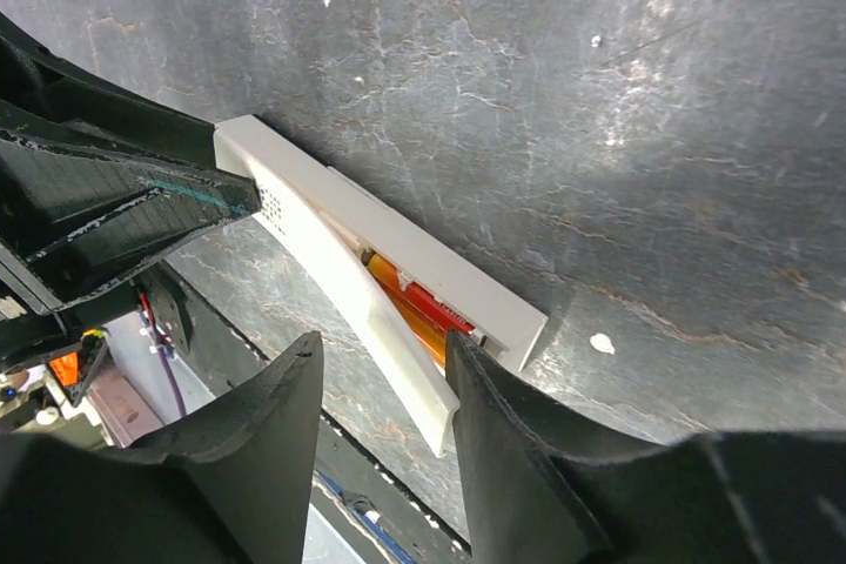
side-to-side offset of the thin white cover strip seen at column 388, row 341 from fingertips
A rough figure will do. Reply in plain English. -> About 1 mm right.
